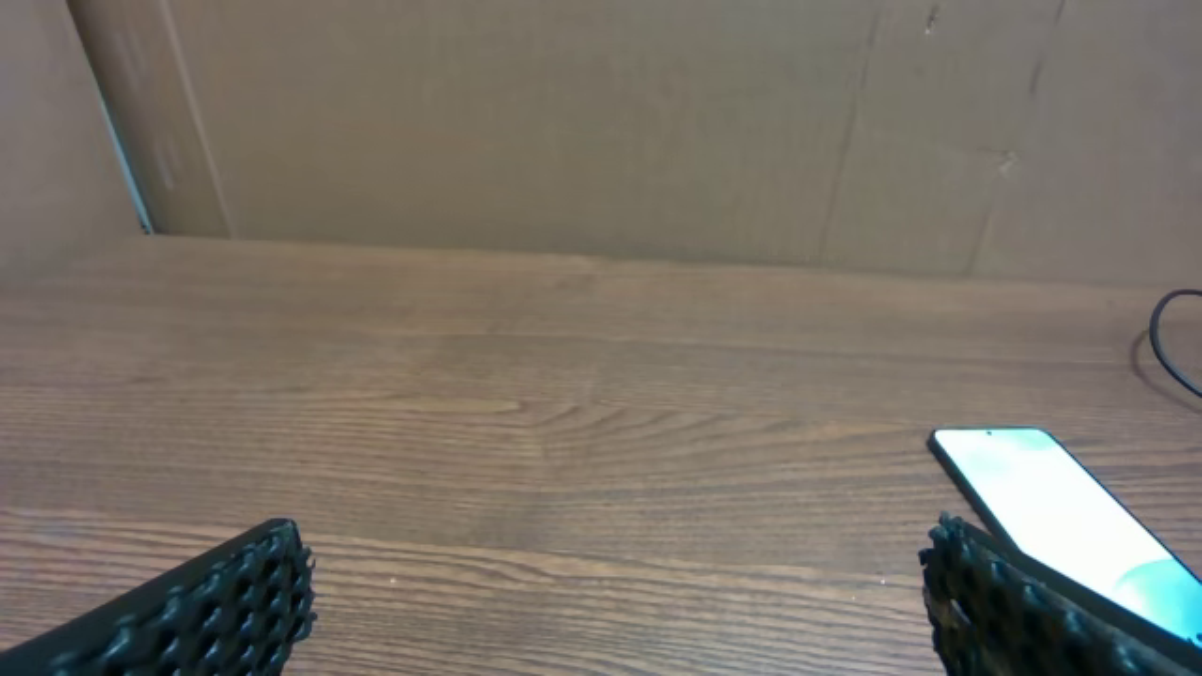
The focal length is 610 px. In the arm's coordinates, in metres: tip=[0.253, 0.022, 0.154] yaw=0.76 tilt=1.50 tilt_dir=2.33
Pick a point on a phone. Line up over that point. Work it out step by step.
Phone: at (1037, 496)
Spot straight below the gripper: below the image
Offset right in the image ~ 0.243 m
Offset up in the image ~ 0.176 m
Image right, in the arm's axes = (cos(yaw), sin(yaw)) = (cos(0.76), sin(0.76)) = (0.725, 0.689)
Image up, in the arm's axes = (-sin(yaw), cos(yaw)) = (-0.689, 0.725)
Move = offset right * image right + offset up * image up = 0.243 * (0.725, 0.689) + 0.176 * (-0.689, 0.725) = (0.055, 0.295) m
Target = tip + move = (0.253, 0.022) + (0.055, 0.295) = (0.308, 0.317) m
Distance to move = sqrt(0.055**2 + 0.295**2) = 0.300 m
Lined up already (within 0.02 m)? 0.300 >= 0.02, so no
